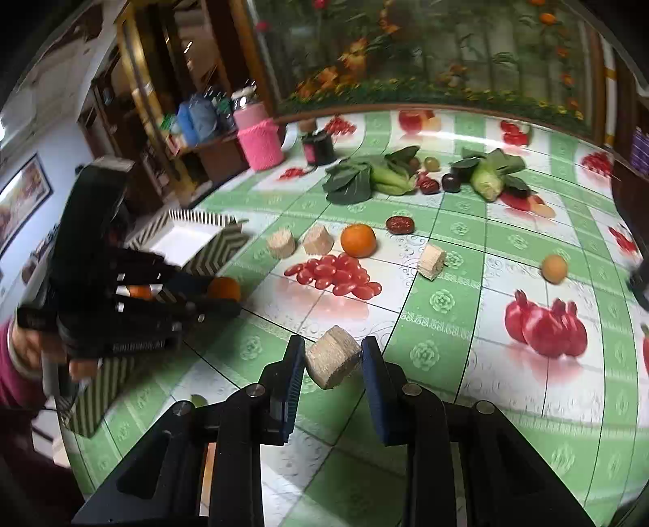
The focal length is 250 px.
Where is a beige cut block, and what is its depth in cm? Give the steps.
Location: (334, 355)
Edge pixels: (311, 378), (353, 338)
Span in the image = sqrt((353 - 311)^2 + (378 - 338)^2) = 58 px
Physical span ≈ 2.6 cm
Distance = focal length * physical span / span in the image = 250 * 2.6 / 58 = 11.2 cm
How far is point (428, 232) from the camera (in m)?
0.241
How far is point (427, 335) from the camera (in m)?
0.166
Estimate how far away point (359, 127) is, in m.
0.474
